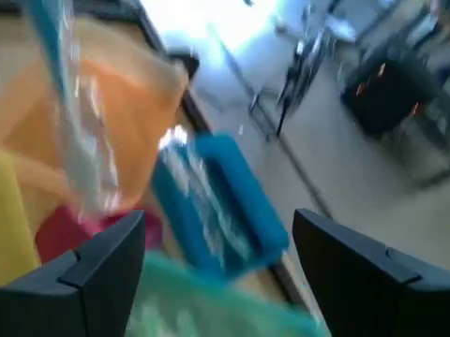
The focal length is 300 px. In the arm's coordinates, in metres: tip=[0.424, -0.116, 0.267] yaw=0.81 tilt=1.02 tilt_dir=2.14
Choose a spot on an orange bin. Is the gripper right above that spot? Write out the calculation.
Orange bin: pixel (143, 82)
Where the gripper would land: (110, 324)
Error right in the picture ≈ -0.007 m (as if seen from straight overhead; perspective puts the point's pixel right of the landing spot)
Error up in the picture ≈ 0.357 m
Picture right, in the arm's axes = (cos(yaw), sin(yaw)) = (cos(0.81), sin(0.81)) = (0.689, 0.724)
Picture up, in the arm's axes = (-sin(yaw), cos(yaw)) = (-0.724, 0.689)
Move = error right * picture right + error up * picture up = -0.007 * (0.689, 0.724) + 0.357 * (-0.724, 0.689) = (-0.263, 0.241) m
Goal = tip + move = (0.424, -0.116) + (-0.263, 0.241) = (0.161, 0.125) m
Distance to move = sqrt((-0.263)^2 + 0.241^2) = 0.357 m
Lined up (within 0.02 m)? 0.357 >= 0.02, so no
